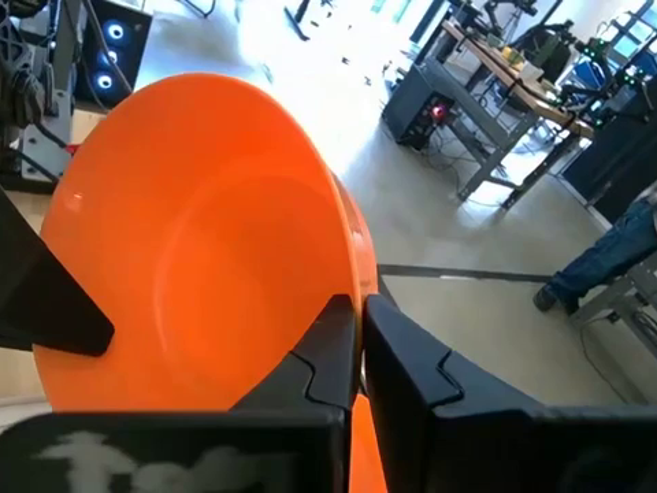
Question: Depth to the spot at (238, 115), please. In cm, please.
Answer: 13.8cm, roughly.

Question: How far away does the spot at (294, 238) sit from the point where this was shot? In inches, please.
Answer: Depth: 5.9in.

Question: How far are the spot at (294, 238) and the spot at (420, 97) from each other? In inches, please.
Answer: Around 140.6in, point to point.

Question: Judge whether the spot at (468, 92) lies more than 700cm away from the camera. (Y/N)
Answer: N

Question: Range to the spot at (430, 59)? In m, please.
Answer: 3.673m from the camera.

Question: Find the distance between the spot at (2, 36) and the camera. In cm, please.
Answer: 37.5cm, roughly.

